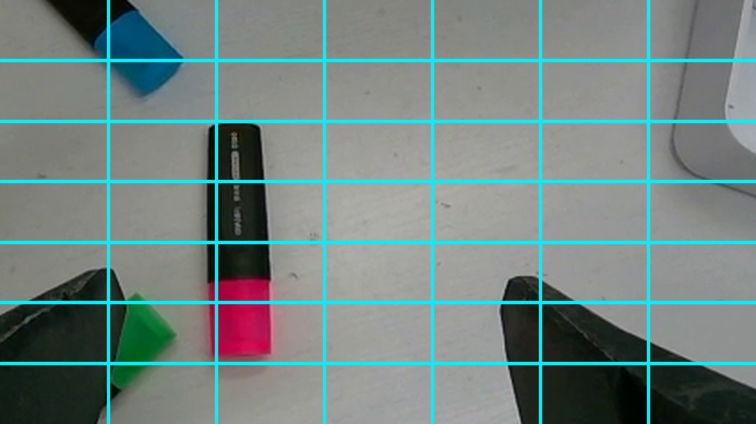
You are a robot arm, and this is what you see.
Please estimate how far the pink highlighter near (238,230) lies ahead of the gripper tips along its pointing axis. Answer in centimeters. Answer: 10.5 cm
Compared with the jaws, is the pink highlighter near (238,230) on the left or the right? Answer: left
